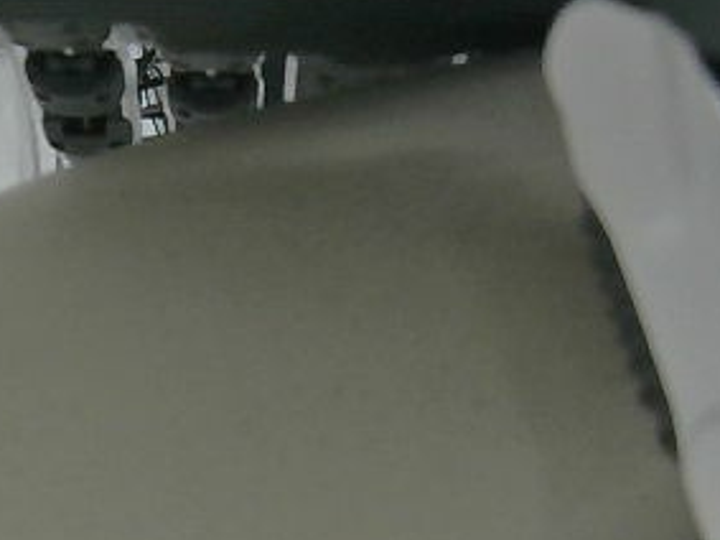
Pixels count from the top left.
Give the depth of pixel <306, 505> relative to the camera.
Answer:
110 mm
If I'm looking through this camera, how far away is pixel <624, 403>?
Answer:
105 mm
Checking: how far is the tan cup located at <283, 401> from pixel <624, 403>?
Answer:
30 mm
The tan cup located at <283, 401> — depth?
Answer:
111 mm
